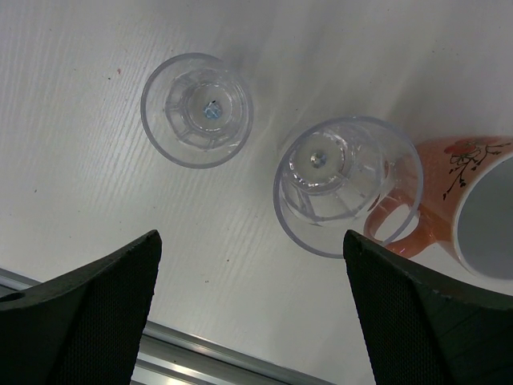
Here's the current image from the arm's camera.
Operator: Exercise: find the lateral displacement from the fingertips to the salmon-pink handled mug.
Robot: 114 mm to the right.
Operator: What distance is the salmon-pink handled mug from the camera at?
Robot: 165 mm.
